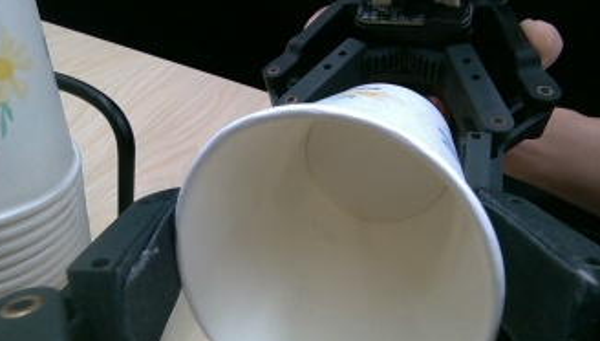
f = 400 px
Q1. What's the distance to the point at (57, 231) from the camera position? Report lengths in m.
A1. 0.134 meters

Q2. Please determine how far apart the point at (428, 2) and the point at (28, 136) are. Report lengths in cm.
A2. 16.6 centimeters

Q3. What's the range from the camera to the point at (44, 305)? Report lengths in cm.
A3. 6.0 centimeters

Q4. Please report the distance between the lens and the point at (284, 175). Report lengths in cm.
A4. 12.5 centimeters

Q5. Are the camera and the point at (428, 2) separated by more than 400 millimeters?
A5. no

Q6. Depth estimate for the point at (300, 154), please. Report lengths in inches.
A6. 5.3 inches

